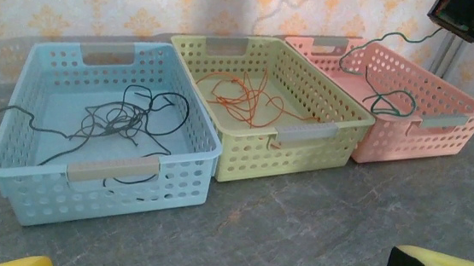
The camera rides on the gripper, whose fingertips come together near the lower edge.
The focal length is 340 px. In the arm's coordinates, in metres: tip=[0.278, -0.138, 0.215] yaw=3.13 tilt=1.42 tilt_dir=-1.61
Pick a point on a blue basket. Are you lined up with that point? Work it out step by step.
Blue basket: pixel (19, 186)
Where the gripper would land if lowered vertically: below the picture
Gap right in the picture ≈ -0.158 m
Gap up in the picture ≈ 0.156 m
Picture right, in the arm's axes = (cos(yaw), sin(yaw)) = (cos(3.13), sin(3.13)) = (-1.000, 0.012)
Picture up, in the arm's axes = (-sin(yaw), cos(yaw)) = (-0.012, -1.000)
Move = gap right × picture right + gap up × picture up = -0.158 × (-1.000, 0.012) + 0.156 × (-0.012, -1.000) = (0.156, -0.158) m
New position = tip + move = (0.278, -0.138) + (0.156, -0.158) = (0.434, -0.296) m
Length of the move = √(0.156² + (-0.158)²) = 0.222 m
Lined up (within 0.02 m)? 0.222 ≥ 0.02, so no
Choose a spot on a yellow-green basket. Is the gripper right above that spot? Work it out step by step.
Yellow-green basket: pixel (313, 153)
Where the gripper would land if lowered vertically: below the picture
Gap right in the picture ≈ 0.141 m
Gap up in the picture ≈ 0.282 m
Picture right, in the arm's axes = (cos(yaw), sin(yaw)) = (cos(3.13), sin(3.13)) = (-1.000, 0.012)
Picture up, in the arm's axes = (-sin(yaw), cos(yaw)) = (-0.012, -1.000)
Move = gap right × picture right + gap up × picture up = 0.141 × (-1.000, 0.012) + 0.282 × (-0.012, -1.000) = (-0.144, -0.280) m
New position = tip + move = (0.278, -0.138) + (-0.144, -0.280) = (0.134, -0.418) m
Length of the move = √((-0.144)² + (-0.280)²) = 0.315 m
Lined up (within 0.02 m)? 0.315 ≥ 0.02, so no
